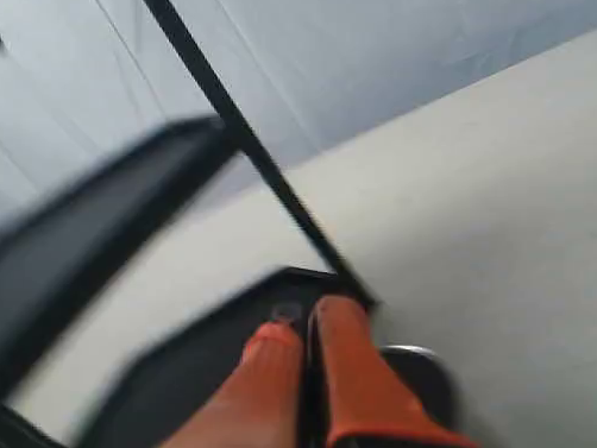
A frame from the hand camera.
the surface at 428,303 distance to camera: 0.421 m
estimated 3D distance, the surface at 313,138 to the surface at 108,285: 0.517 m
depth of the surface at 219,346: 0.517 m
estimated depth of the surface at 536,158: 0.480 m
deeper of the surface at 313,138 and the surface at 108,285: The surface at 313,138
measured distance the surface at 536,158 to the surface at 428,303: 0.164 m
